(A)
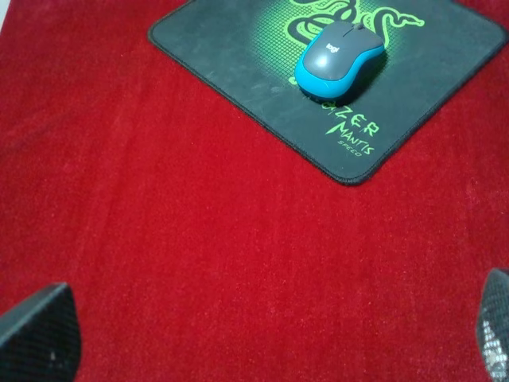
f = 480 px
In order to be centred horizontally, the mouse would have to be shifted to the left.
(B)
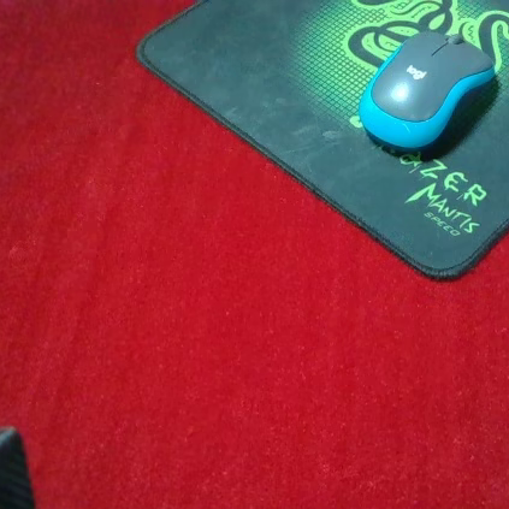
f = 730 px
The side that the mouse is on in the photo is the right.
